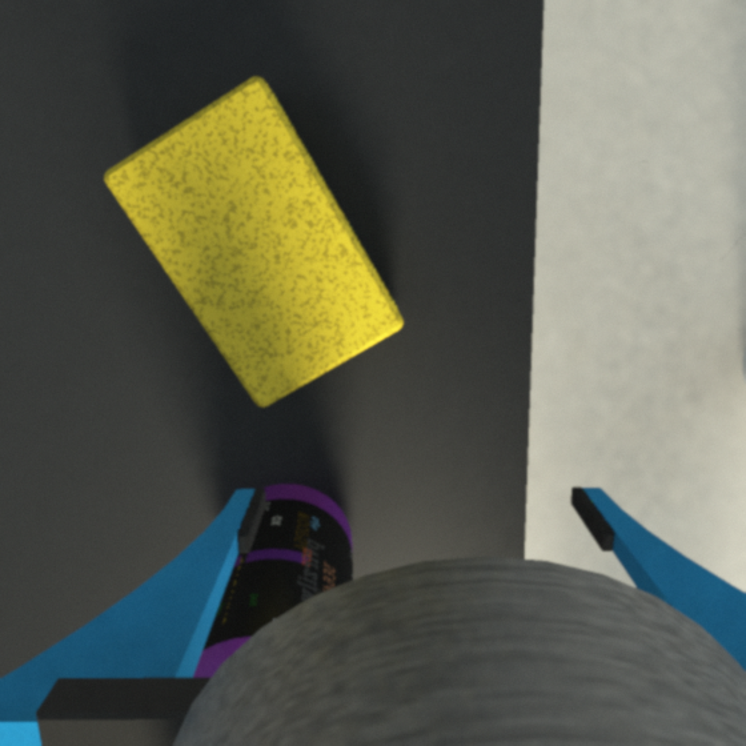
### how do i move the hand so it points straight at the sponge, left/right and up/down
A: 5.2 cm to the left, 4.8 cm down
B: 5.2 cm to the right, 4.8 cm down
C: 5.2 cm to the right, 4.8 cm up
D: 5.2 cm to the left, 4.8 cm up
D

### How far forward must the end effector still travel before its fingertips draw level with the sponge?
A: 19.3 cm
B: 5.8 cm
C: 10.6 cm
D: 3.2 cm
C

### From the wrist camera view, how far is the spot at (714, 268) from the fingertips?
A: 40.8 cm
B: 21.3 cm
B

